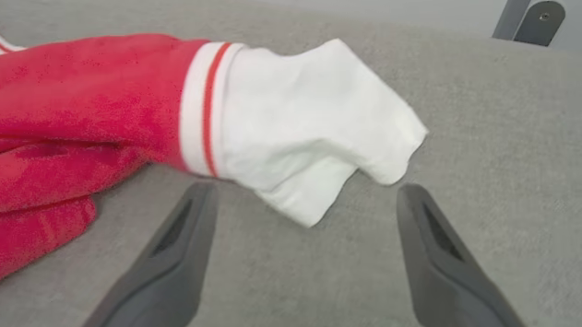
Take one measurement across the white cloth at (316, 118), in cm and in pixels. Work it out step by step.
Physical span ≈ 8.7 cm
Edges: (266, 202), (355, 55)
Span in pixels = √((355 − 266)² + (202 − 55)²) = 172 px
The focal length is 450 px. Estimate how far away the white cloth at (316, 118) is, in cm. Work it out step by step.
Distance from the camera = focal length × physical span ÷ span in pixels = 450 × 8.7 ÷ 172 = 22.8 cm
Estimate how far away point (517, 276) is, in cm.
20.6
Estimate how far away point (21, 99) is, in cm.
19.2
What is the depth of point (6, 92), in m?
0.197
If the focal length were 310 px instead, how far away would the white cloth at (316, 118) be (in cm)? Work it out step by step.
Distance from the camera = focal length × physical span ÷ span in pixels = 310 × 8.7 ÷ 172 = 15.7 cm
